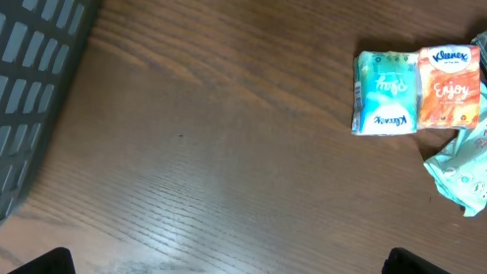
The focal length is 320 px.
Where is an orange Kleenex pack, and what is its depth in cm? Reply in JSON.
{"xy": [450, 61], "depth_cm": 28.0}
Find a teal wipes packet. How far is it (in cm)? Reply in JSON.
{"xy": [466, 169], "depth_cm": 28.3}
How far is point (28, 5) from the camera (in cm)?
20.0
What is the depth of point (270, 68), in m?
0.32
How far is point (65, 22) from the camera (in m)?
0.25
